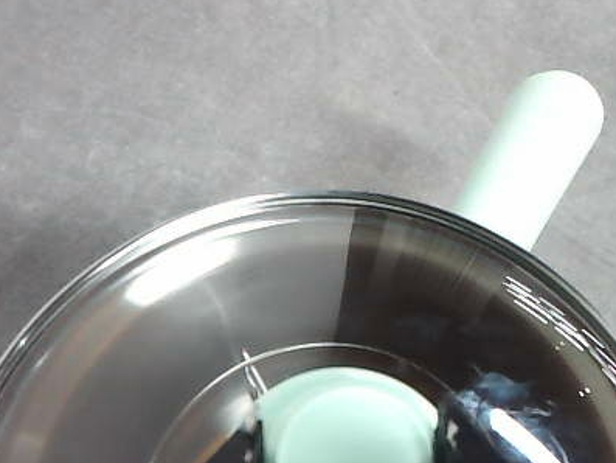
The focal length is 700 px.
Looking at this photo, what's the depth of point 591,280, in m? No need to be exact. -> 0.33 metres
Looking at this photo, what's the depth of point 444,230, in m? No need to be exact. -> 0.17 metres
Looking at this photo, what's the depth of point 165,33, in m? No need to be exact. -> 0.39 metres
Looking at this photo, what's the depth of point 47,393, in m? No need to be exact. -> 0.16 metres
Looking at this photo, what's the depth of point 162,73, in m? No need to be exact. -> 0.38 metres
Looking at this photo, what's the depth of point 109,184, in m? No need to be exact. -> 0.35 metres
